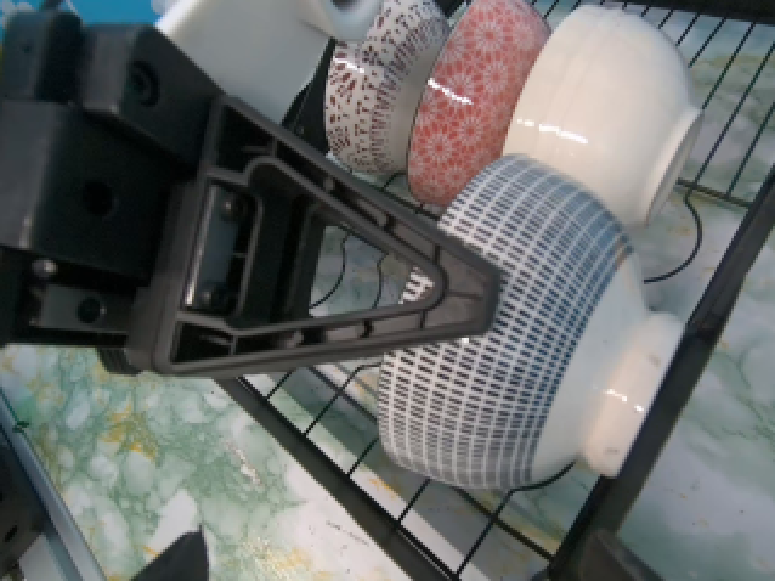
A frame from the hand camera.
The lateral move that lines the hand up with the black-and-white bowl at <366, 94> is 13 mm left.
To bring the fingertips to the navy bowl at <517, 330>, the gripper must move 34 mm right, 43 mm up and 28 mm forward.
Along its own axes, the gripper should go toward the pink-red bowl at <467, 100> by 40 mm right and 98 mm up.
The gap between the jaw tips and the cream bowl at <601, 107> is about 183 mm.
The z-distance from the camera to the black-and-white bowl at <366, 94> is 233 mm.
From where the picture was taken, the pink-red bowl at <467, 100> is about 195 mm away.
